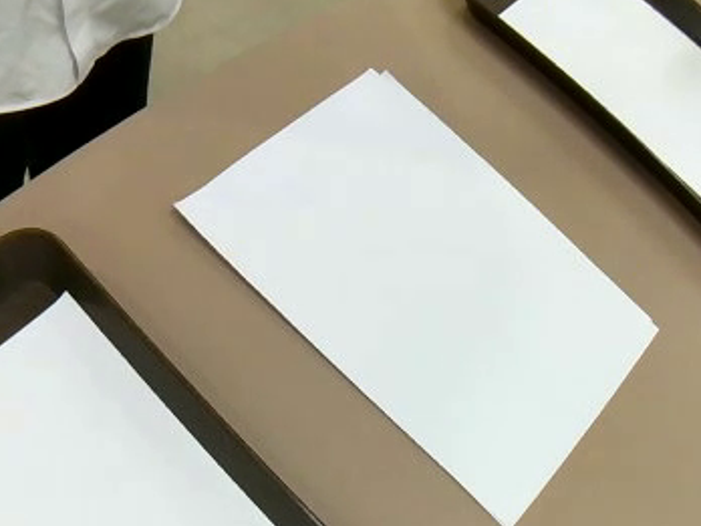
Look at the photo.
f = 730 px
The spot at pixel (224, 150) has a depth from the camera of 504 mm.
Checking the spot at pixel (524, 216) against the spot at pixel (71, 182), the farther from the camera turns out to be the spot at pixel (524, 216).
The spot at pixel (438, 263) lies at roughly 503 mm from the camera.
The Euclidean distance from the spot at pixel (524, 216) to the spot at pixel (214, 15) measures 1465 mm.
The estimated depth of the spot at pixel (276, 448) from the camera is 413 mm.
